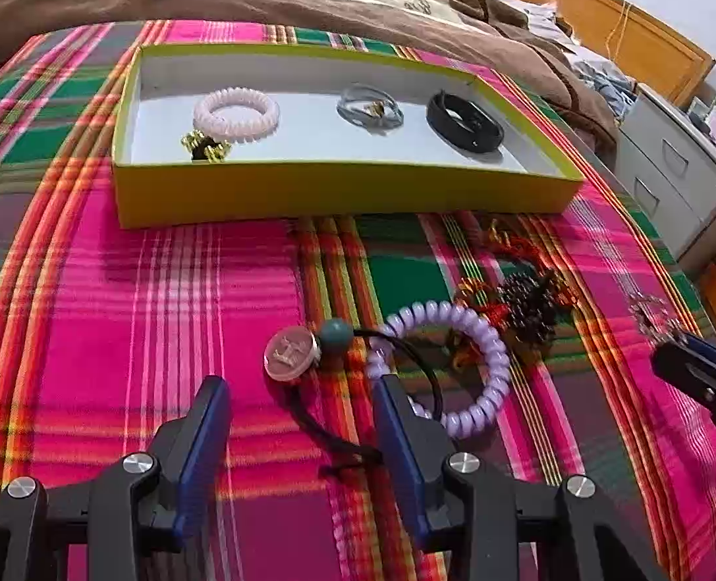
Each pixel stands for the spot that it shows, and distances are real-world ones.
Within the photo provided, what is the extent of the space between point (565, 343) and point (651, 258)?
18.1 cm

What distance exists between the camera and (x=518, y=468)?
136 mm

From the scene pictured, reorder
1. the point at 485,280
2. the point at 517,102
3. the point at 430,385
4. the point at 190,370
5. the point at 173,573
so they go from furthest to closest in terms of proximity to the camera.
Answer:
the point at 517,102
the point at 485,280
the point at 430,385
the point at 190,370
the point at 173,573

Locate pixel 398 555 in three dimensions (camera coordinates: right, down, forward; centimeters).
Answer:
(1.5, 8.2, 10.7)

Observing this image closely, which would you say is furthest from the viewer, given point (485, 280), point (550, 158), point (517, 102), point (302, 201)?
point (517, 102)

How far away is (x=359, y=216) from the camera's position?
19.6cm

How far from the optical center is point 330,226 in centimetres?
18.5

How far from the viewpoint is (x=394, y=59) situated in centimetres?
28.4

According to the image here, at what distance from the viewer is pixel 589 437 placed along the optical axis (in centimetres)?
15.4

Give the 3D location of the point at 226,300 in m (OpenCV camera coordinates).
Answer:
(-0.049, 0.004, 0.146)

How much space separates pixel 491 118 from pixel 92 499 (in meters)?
0.327

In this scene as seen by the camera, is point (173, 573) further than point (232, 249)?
No

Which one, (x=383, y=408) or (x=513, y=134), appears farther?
(x=513, y=134)

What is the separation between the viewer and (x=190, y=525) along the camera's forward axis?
6.8 centimetres

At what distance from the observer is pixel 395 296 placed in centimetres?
17.1

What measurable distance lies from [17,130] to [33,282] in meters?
0.136

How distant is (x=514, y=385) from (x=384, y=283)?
72mm

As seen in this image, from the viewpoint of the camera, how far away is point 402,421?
9.6 centimetres

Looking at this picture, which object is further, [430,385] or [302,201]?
[302,201]

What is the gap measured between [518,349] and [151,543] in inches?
6.26

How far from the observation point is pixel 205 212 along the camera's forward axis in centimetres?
15.9

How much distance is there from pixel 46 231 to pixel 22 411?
0.273ft

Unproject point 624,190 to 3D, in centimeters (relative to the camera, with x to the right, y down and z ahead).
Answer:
(28.4, -10.0, 34.9)
